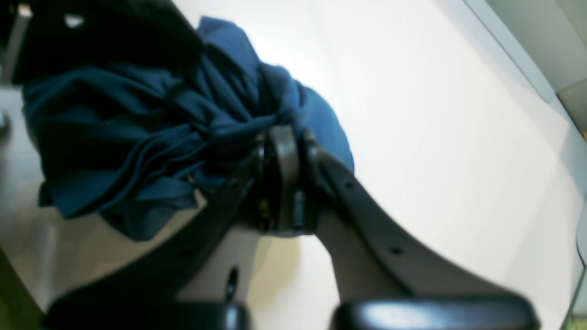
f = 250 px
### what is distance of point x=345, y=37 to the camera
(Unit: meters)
About 0.325 meters

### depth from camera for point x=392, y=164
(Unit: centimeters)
About 30.7 centimeters

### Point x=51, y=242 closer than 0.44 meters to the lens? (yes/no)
Yes

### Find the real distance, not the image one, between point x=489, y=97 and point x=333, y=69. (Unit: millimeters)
About 288 millimeters

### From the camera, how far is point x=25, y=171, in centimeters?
About 18.2 centimeters

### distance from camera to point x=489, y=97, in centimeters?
About 40.6 centimeters

